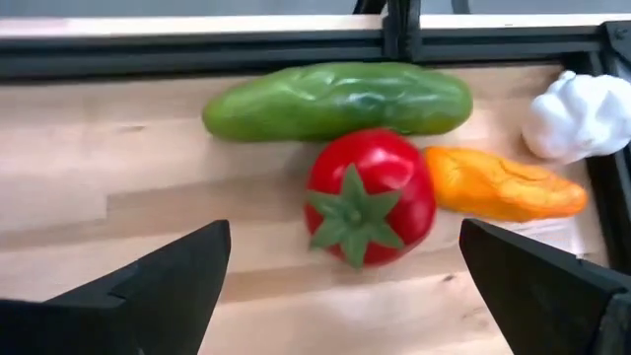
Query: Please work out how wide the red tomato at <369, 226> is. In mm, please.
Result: Looks like 62 mm.
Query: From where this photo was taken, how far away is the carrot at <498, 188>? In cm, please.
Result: It's about 18.6 cm away.
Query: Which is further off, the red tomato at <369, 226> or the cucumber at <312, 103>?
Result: Probably the cucumber.
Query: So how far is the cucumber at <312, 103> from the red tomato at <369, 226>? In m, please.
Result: I'd say 0.074 m.
